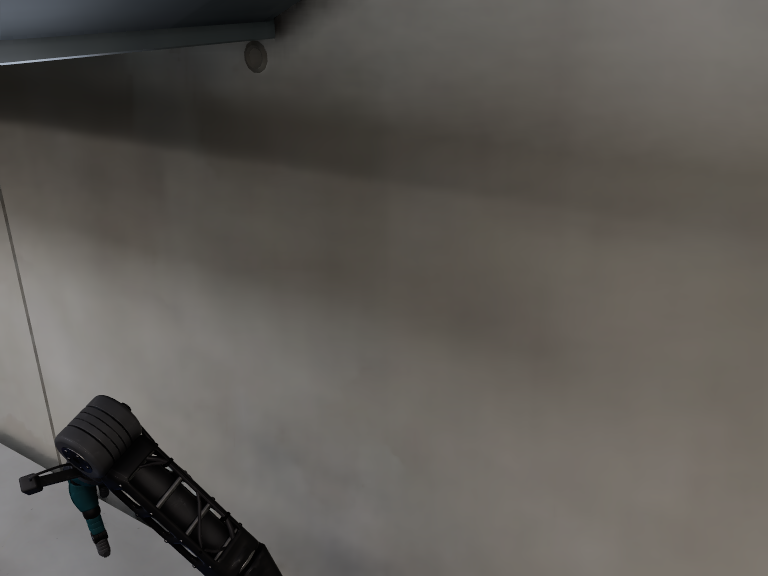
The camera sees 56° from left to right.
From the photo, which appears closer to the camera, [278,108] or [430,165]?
[430,165]

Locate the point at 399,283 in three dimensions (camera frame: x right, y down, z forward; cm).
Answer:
(2.0, -0.6, 94.7)

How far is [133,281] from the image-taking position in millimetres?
1277

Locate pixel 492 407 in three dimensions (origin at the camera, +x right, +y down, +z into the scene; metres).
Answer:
(0.139, 0.153, 0.929)

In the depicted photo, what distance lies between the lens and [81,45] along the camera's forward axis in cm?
69.6

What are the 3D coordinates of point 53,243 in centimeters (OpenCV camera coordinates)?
(-62.8, -8.4, 138.1)

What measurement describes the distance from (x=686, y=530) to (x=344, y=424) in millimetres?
488

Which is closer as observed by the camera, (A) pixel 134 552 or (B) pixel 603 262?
(B) pixel 603 262

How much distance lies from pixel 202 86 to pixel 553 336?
595 mm

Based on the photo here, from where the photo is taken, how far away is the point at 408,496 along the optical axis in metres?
1.07

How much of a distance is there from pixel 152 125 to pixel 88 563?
81.4 cm

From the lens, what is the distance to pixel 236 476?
51.12 inches

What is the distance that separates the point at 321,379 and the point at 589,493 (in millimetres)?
415

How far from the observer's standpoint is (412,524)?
1.08 meters

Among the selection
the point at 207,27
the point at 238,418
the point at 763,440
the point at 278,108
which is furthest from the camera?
the point at 238,418

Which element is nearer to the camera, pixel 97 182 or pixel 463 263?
pixel 463 263

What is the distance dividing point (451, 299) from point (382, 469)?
32.0cm

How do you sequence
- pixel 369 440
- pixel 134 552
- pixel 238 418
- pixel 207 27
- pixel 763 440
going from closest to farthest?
pixel 763 440 → pixel 207 27 → pixel 369 440 → pixel 238 418 → pixel 134 552

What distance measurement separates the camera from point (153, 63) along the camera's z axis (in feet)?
3.50

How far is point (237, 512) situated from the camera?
133.5 cm

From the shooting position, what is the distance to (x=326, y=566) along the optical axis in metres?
1.24

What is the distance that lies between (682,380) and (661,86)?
0.31 meters

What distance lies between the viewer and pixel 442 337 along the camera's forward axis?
0.94m
